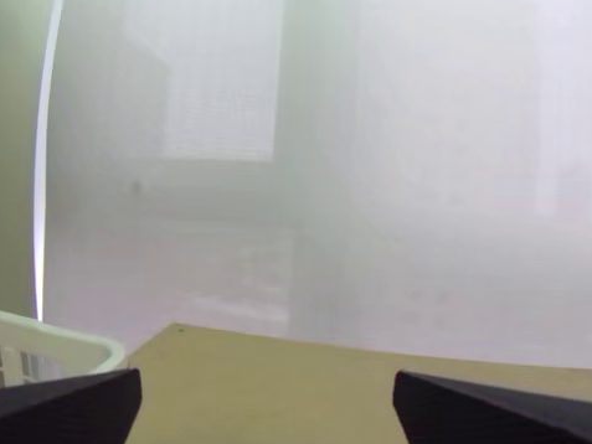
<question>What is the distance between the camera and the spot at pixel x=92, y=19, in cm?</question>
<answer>68.9 centimetres</answer>
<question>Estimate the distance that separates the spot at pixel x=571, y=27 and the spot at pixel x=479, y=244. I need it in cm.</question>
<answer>42.7 centimetres</answer>
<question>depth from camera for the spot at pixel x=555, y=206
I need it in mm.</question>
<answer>607 millimetres</answer>
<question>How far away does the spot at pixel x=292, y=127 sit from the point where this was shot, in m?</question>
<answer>0.657 metres</answer>
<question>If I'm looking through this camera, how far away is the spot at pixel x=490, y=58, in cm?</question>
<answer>60.2 centimetres</answer>
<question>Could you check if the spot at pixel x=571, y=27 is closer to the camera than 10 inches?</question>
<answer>no</answer>
